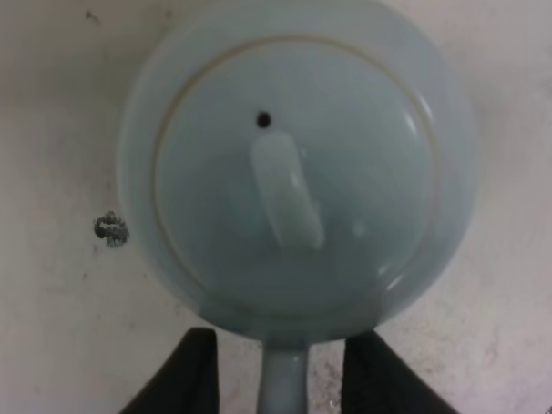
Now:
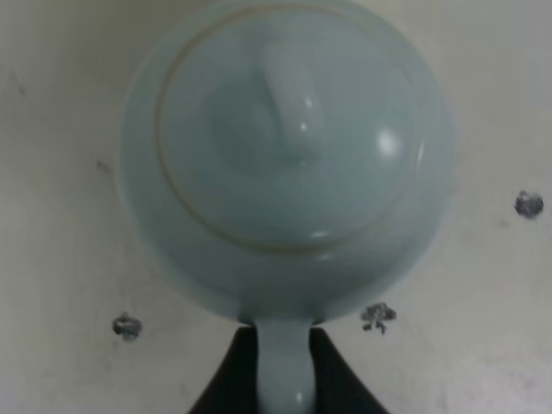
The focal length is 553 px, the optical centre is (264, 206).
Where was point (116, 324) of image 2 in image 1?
[99, 225]
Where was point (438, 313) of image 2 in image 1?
[507, 247]
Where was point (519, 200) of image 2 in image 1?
out of view
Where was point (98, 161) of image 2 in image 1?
[86, 9]
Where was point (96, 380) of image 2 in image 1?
[71, 293]
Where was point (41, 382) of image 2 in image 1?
[1, 290]
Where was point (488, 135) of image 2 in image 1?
out of view
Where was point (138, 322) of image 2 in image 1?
[126, 227]
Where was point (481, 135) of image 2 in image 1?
out of view
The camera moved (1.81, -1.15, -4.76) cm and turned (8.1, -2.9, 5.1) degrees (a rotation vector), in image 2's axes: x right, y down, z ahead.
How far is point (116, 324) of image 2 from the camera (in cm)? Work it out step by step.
Same point in image 1: (99, 225)
Lens distortion: small
Without the rotation = (99, 225) rotated by (-8.1, 2.9, -5.1) degrees = (132, 317)
Disparity in x = 132 − 116 = 16 px
Pixels from centre = 132 − 264 = -132 px
Depth = (focal length × move right − pixels from centre × move ahead) ÷ disparity = (553 × 1.81 − (-132) × (-4.76)) ÷ 16 = (1000.93 − 628.32) ÷ 16 = 372.61 ÷ 16 = 23.3 cm
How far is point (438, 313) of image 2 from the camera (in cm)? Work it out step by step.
Same point in image 1: (507, 247)
Lens distortion: small
Without the rotation = (507, 247) rotated by (-8.1, 2.9, -5.1) degrees = (552, 305)
Disparity in x = 552 − 438 = 114 px
Pixels from centre = 552 − 264 = 288 px
Depth = (focal length × move right − pixels from centre × move ahead) ÷ disparity = (553 × 1.81 − 288 × (-4.76)) ÷ 114 = (1000.93 − (-1370.88)) ÷ 114 = 2371.81 ÷ 114 = 20.8 cm
